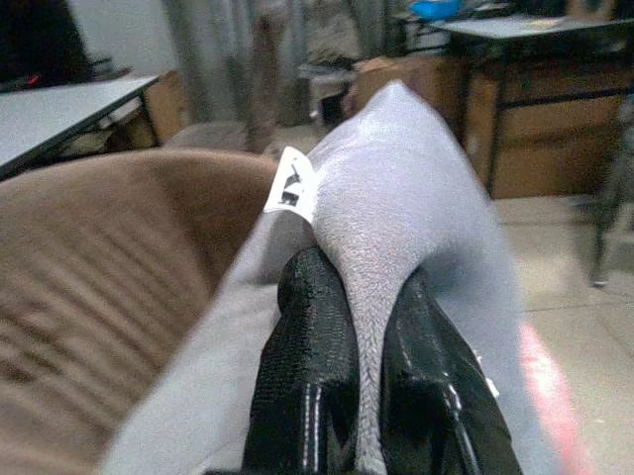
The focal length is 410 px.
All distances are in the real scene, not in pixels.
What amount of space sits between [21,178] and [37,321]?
0.239 meters

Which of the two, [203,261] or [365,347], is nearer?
[365,347]

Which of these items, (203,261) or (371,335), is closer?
(371,335)

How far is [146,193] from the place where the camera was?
65.1 cm

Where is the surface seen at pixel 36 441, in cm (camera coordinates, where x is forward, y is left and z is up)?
(40.8, 28.3, -20.4)

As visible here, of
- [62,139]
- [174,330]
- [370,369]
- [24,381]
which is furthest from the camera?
[62,139]

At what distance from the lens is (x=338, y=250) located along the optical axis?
0.076 metres

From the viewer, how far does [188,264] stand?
673mm

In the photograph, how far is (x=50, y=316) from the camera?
1.580 feet

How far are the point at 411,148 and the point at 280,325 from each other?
3.10 inches

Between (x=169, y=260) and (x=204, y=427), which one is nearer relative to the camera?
(x=204, y=427)

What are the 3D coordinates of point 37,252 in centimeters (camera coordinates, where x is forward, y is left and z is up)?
(50.7, 35.3, -1.8)

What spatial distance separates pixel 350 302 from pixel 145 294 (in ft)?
1.956

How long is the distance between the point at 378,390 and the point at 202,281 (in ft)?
2.185

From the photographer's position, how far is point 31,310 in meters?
0.469

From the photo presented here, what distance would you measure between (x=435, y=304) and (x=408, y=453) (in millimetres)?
23

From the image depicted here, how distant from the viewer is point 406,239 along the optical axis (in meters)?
0.078

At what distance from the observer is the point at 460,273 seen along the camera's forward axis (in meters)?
0.099

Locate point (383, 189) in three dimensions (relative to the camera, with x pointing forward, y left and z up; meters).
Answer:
(0.090, -0.014, 0.011)

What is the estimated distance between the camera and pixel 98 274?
55.2cm

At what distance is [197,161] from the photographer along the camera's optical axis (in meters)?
0.707

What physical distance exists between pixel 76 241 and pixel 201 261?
19.5 centimetres

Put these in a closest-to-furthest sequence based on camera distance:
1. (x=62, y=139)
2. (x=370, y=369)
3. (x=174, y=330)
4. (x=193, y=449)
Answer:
(x=370, y=369), (x=193, y=449), (x=174, y=330), (x=62, y=139)
